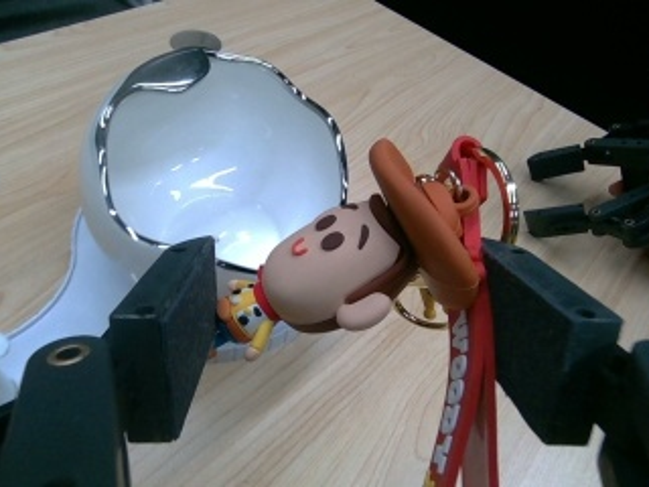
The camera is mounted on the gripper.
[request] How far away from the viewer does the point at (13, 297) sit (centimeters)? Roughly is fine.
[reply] 24 cm or so.
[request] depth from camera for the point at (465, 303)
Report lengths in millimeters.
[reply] It's about 88 mm away.
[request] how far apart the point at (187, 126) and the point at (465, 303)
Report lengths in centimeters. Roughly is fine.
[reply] It comes to 21 cm.
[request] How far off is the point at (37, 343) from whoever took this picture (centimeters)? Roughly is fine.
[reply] Maybe 21 cm.
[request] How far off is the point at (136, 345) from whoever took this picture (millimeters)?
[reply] Around 66 mm.
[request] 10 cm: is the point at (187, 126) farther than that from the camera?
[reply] Yes
